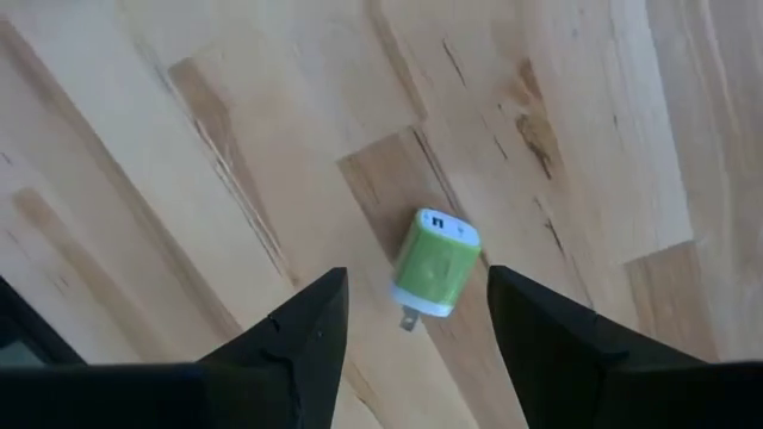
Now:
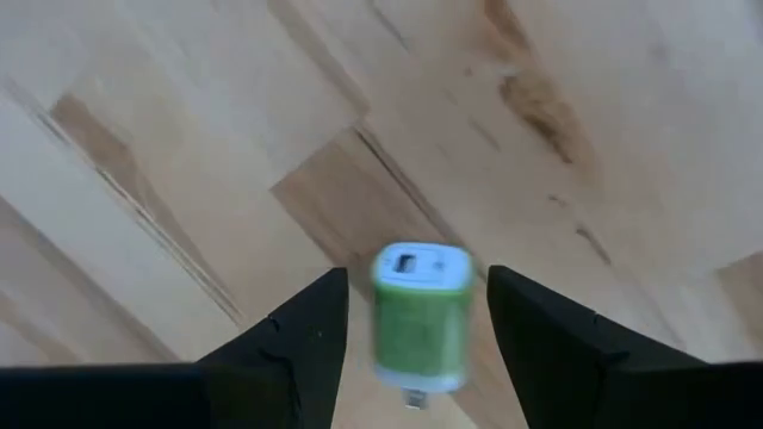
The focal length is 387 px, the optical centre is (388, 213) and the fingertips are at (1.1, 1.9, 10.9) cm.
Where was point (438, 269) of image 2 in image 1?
[459, 232]
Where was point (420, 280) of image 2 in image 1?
[450, 235]
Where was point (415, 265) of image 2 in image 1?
[443, 225]
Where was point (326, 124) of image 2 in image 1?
[392, 121]
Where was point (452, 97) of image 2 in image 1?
[485, 120]
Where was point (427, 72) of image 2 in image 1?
[473, 101]
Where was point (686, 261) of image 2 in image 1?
[607, 255]
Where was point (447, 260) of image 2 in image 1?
[465, 228]
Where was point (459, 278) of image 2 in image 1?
[474, 239]
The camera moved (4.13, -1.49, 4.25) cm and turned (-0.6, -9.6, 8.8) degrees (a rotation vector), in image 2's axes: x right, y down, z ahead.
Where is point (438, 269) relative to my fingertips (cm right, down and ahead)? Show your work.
Match in image 1: (459, 232)
Lens distortion: small
Without the rotation = (459, 232) rotated by (0.6, 9.6, -8.8) degrees = (530, 212)
Disparity in x = 530 − 438 = 92 px
Pixels from centre = 530 − 388 = 142 px
Depth = (focal length × move right − pixels from centre × move ahead) / disparity = (387 × 4.13 − 142 × 4.25) / 92 = (1598.31 − 603.5) / 92 = 994.81 / 92 = 10.8 cm
Right of the camera = (x − centre x) × depth / focal length = (438 − 388) × 10.8 / 387 = 1.4 cm
Down from the camera = (y − centre y) × depth / focal length = (269 − 213) × 10.8 / 387 = 1.6 cm
Offset = (right, down, depth) − fingertips = (1.4, 1.6, 10.8) − (1.1, 1.9, 10.9) = (0.3, -0.3, -0.1) cm
Is that point where the fingertips would close? yes
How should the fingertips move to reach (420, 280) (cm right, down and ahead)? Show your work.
Match in image 1: (450, 235)
Lens distortion: small
Without the rotation = (450, 235) rotated by (0.6, 9.6, -8.8) degrees = (521, 217)
Disparity in x = 521 − 420 = 101 px
Pixels from centre = 521 − 388 = 133 px
Depth = (focal length × move right − pixels from centre × move ahead) / disparity = (387 × 4.13 − 133 × 4.25) / 101 = (1598.31 − 565.25) / 101 = 1033.06 / 101 = 10.2 cm
Right of the camera = (x − centre x) × depth / focal length = (420 − 388) × 10.2 / 387 = 0.8 cm
Down from the camera = (y − centre y) × depth / focal length = (280 − 213) × 10.2 / 387 = 1.8 cm
Offset = (right, down, depth) − fingertips = (0.8, 1.8, 10.2) − (1.1, 1.9, 10.9) = (-0.3, -0.1, -0.7) cm
Is that point where the fingertips would close? yes
